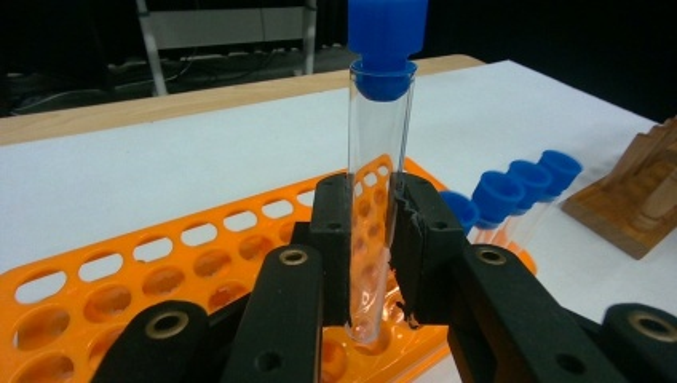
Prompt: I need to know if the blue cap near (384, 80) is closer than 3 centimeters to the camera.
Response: No.

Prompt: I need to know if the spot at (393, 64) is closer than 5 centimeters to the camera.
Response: No.

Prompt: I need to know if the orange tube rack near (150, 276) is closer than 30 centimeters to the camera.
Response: Yes.

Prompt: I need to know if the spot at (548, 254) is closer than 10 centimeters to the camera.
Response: No.

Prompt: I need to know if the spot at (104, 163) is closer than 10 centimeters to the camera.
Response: No.

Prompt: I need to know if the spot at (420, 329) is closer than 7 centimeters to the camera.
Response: No.

